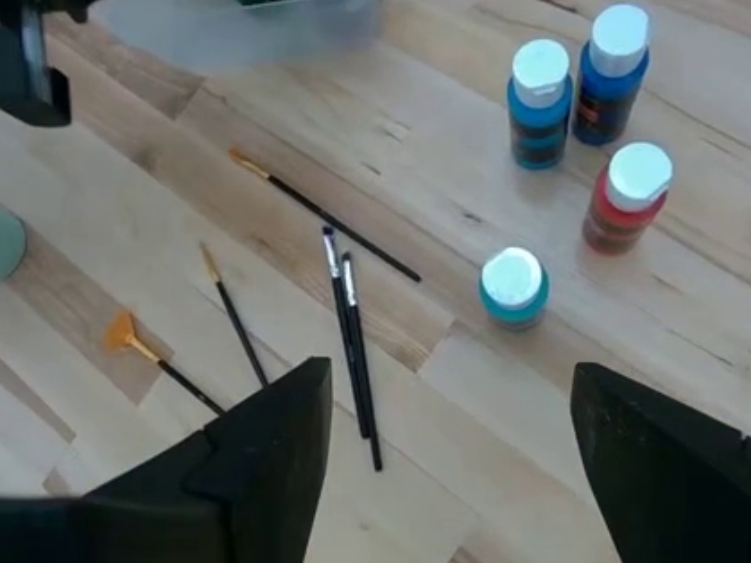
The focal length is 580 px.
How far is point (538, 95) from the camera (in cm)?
28.2
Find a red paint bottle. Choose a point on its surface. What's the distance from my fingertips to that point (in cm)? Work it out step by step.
Where the fingertips would meet: at (458, 383), depth: about 10.9 cm
Red paint bottle: at (628, 198), depth: about 26.1 cm
Ahead = object depth - fingertip depth = 26.1 - 10.9 = 15.2 cm
Right of the fingertips: about 9.1 cm
Down from the fingertips: about -5.7 cm
Distance = sqrt(ahead^2 + right^2 + down^2) = sqrt(15.2^2 + 9.1^2 + (-5.7)^2) = 18.6 cm
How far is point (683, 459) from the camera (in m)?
0.07
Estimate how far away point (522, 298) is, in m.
0.26
